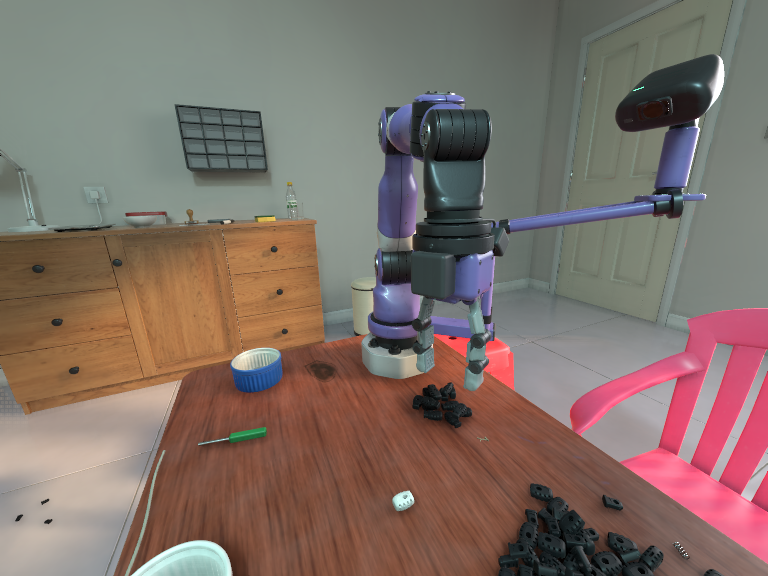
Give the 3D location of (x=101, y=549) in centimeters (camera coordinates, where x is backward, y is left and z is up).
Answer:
(-81.7, 76.8, -71.1)

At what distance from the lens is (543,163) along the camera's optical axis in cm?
275.4

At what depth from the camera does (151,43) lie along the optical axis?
1.52m

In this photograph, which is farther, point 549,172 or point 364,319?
point 549,172

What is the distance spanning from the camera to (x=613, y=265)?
7.684 feet

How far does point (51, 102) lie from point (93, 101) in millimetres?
161

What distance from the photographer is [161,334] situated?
1.50 metres

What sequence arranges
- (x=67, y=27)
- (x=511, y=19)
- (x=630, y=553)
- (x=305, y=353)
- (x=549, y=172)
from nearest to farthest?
(x=630, y=553) < (x=305, y=353) < (x=67, y=27) < (x=511, y=19) < (x=549, y=172)

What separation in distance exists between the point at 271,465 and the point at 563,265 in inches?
116.18

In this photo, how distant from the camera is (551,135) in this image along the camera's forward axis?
8.689 feet

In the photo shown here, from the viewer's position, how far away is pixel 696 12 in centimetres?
175.1

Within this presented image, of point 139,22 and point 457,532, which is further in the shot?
point 139,22

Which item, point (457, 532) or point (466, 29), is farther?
point (466, 29)

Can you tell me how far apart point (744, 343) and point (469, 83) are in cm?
236.4

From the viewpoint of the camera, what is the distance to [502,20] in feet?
7.46

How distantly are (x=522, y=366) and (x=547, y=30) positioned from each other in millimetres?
2721

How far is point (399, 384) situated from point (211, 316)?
54.22 inches

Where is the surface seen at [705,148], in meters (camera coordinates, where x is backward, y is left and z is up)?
(-1.783, -1.906, 0.827)

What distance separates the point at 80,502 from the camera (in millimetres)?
951

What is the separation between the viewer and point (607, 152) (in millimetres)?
2273

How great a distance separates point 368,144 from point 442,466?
2.10 meters

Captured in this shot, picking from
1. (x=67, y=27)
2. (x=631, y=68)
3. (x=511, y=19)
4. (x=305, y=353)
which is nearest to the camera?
(x=305, y=353)

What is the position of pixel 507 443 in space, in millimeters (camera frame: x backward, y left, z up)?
(-417, -171, -216)
